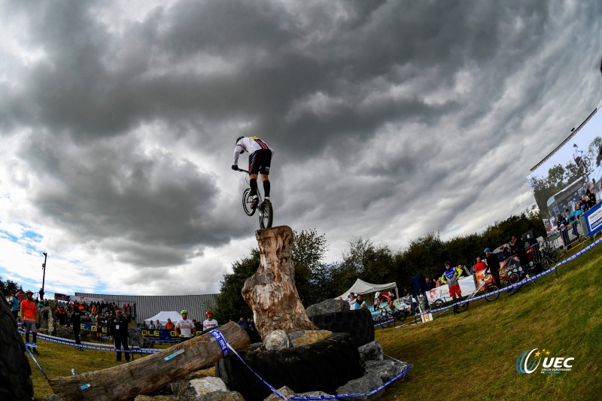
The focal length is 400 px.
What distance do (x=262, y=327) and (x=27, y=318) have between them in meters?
9.18

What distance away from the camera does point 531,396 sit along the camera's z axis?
4.74m

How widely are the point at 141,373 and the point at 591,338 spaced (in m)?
6.49

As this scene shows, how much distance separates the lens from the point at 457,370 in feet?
22.5

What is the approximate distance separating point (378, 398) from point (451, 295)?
9488 millimetres

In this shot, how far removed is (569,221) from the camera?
2069 centimetres

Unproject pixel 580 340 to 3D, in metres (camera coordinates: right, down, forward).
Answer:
(3.85, 1.93, 5.48)

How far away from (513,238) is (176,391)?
1231 cm

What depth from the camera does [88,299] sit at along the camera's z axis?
133 ft

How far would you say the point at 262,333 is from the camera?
8.77m

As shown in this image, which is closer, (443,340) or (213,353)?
(213,353)

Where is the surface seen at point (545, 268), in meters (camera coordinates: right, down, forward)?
(8.80, 2.44, 14.33)

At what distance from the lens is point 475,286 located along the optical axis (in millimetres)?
18016

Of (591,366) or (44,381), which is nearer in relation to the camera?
(591,366)

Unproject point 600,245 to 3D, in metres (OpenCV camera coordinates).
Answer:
(9.53, 1.43, 12.62)

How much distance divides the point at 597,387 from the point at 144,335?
86.5 feet

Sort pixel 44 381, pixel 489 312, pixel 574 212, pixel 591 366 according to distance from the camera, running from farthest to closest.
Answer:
1. pixel 574 212
2. pixel 489 312
3. pixel 44 381
4. pixel 591 366

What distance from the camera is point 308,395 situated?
590 centimetres

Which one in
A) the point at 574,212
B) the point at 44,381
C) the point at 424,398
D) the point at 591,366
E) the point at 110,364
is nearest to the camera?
the point at 591,366

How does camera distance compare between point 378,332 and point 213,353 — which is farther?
point 378,332

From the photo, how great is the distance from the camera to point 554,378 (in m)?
4.91

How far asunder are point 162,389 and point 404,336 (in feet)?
25.5

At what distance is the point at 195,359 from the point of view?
6664mm
